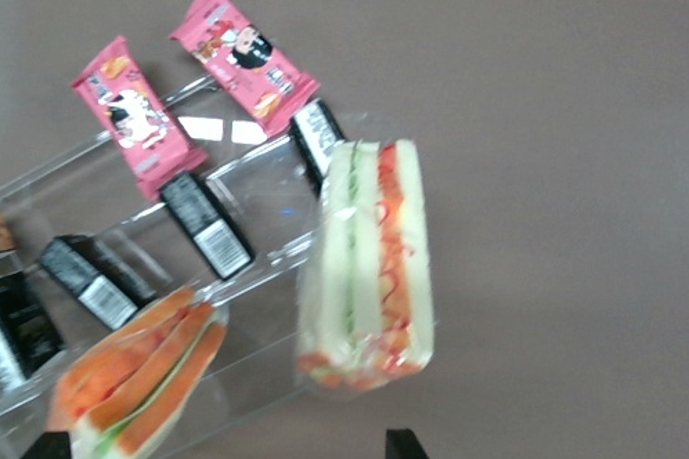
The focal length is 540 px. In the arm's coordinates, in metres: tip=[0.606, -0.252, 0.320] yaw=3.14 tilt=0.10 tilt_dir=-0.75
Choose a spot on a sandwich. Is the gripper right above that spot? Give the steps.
Sandwich: at (371, 270)
Spot straight below the gripper: (286, 289)
Offset right in the image: about 0.051 m
Offset up in the image: about 0.038 m
Image right, in the arm's axes = (cos(yaw), sin(yaw)) = (cos(3.14), sin(3.14)) = (-1.000, 0.002)
Image up, in the arm's axes = (-sin(yaw), cos(yaw)) = (-0.002, -1.000)
Move = offset right * image right + offset up * image up = 0.051 * (-1.000, 0.002) + 0.038 * (-0.002, -1.000) = (-0.051, -0.038) m
Target = tip + move = (0.606, -0.252) + (-0.051, -0.038) = (0.555, -0.290) m
Distance to move = sqrt((-0.051)^2 + (-0.038)^2) = 0.064 m
Lined up (within 0.02 m)? 0.064 >= 0.02, so no
